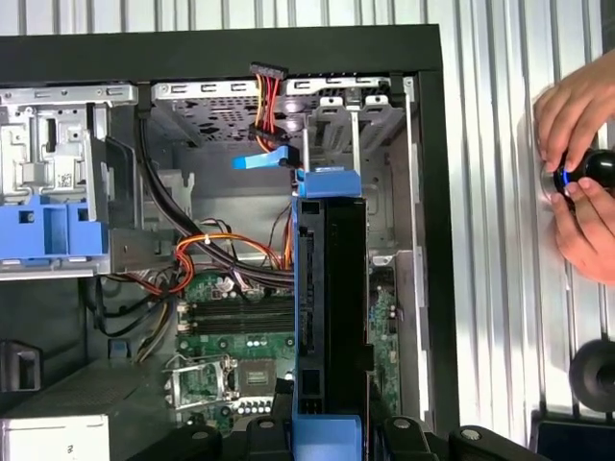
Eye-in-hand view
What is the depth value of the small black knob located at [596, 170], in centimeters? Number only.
41.3
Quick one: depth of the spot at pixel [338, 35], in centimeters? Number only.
27.5
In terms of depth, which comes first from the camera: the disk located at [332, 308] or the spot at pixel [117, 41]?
disk located at [332, 308]
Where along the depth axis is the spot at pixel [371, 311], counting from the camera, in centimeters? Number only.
42.2
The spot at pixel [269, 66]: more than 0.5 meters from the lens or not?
No.
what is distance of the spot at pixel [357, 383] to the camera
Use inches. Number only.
5.0
